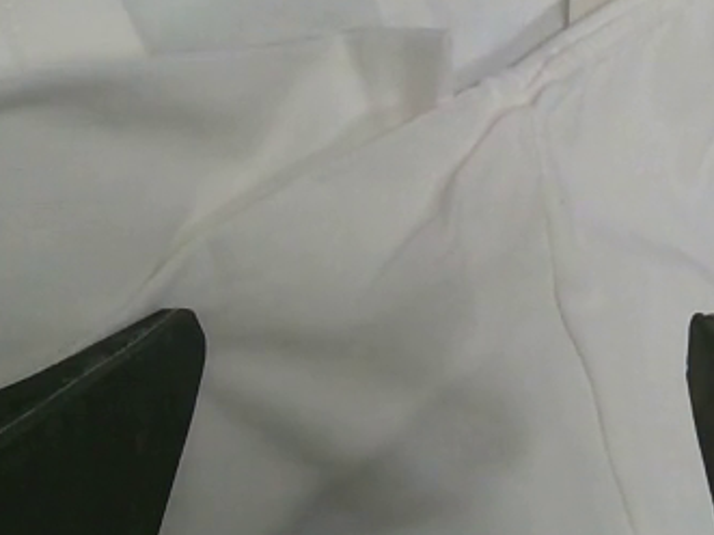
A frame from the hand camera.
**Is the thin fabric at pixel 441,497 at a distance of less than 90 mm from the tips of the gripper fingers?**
yes

